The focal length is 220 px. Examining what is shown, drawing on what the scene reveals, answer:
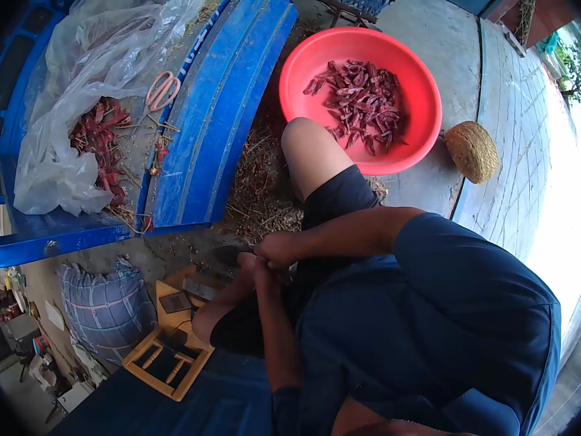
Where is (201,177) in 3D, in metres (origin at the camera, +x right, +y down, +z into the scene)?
(-0.237, -0.107, 0.554)

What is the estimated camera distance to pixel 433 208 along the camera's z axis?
2.996 ft

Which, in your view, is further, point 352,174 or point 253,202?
point 253,202

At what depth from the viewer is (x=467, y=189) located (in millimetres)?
878

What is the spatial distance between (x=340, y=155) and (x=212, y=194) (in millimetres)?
389

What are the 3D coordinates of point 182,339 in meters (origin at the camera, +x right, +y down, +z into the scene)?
(-0.464, 0.519, 0.768)

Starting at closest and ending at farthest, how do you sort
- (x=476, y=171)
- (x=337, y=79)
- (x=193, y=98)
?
(x=193, y=98) → (x=476, y=171) → (x=337, y=79)

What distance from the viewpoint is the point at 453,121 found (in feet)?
2.792

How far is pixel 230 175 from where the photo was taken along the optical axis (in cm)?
68.4

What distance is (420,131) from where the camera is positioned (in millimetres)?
742

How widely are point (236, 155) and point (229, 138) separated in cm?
6.5

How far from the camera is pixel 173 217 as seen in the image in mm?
497

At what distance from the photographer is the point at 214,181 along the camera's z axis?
0.623 meters

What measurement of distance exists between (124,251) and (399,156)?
160.4 centimetres

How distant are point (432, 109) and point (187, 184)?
0.915 meters

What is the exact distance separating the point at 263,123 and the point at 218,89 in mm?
441

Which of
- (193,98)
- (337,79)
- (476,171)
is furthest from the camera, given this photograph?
(337,79)

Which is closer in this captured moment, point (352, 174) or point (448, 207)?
point (352, 174)

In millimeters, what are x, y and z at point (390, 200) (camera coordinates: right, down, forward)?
(443, -75, 918)

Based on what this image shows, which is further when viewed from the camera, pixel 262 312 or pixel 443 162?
pixel 443 162

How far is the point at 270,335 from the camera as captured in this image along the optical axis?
0.460 m

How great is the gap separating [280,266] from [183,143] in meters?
0.366

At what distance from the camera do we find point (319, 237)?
43.3 centimetres
